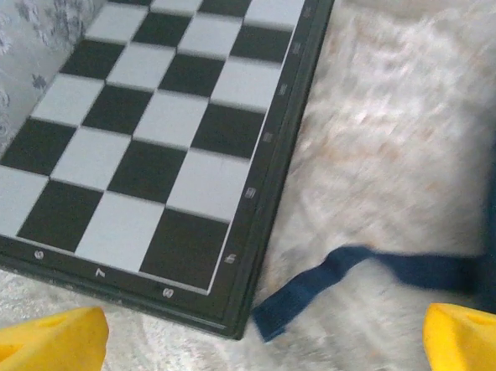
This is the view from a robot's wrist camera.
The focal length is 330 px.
<question>is the dark strap at (347, 257) left of the jaws
(yes/no)</question>
<answer>No</answer>
<question>What's the forward offset of the dark strap at (347, 257) from the fingertips along the tool axis? [centimeters] A rough figure will do. Use a full sentence.</question>
<answer>Along the gripper's pointing direction, the dark strap at (347, 257) lies ahead of the fingertips by 10cm.</answer>
